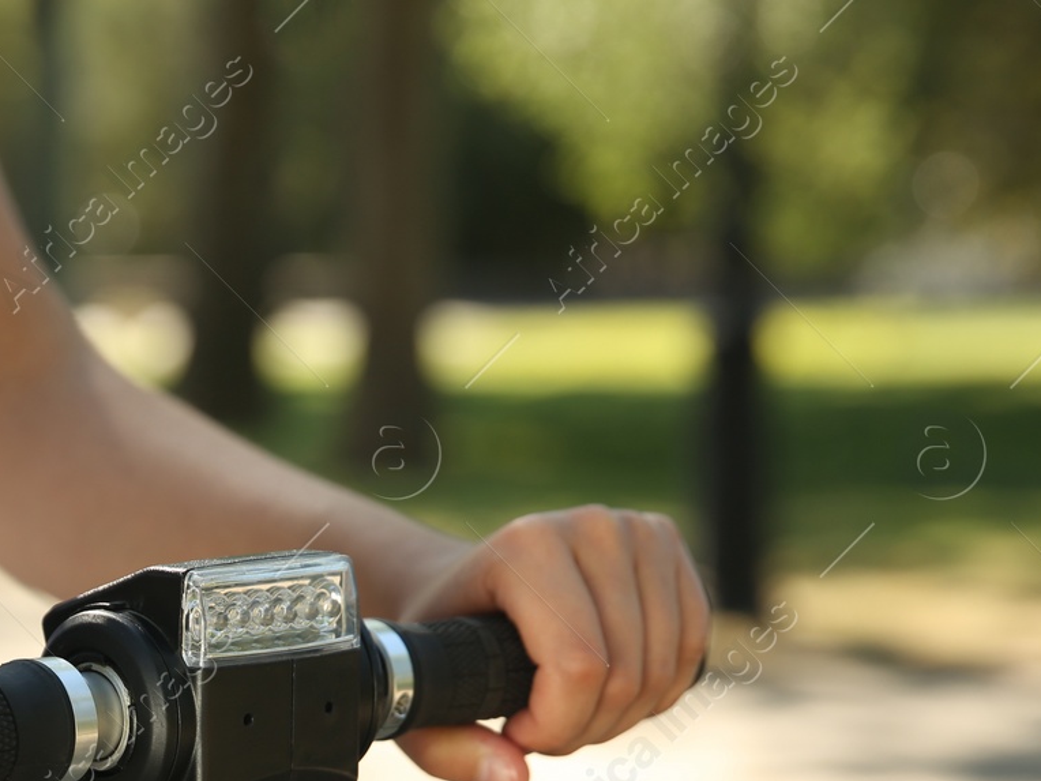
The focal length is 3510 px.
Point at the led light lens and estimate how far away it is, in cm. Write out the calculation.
Pixel: (267, 607)
Edge pixels: (184, 620), (357, 596)
Span in the image = √((357 − 184)² + (620 − 596)²) = 175 px
Physical span ≈ 4.5 cm
Distance from the camera = focal length × physical span ÷ span in the image = 3510 × 4.5 ÷ 175 = 90.3 cm
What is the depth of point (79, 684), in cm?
89.3
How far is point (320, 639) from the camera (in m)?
0.913
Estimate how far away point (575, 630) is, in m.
1.015
